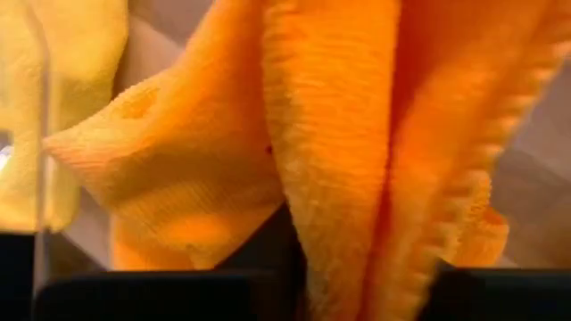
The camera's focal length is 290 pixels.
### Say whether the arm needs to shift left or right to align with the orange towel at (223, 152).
left

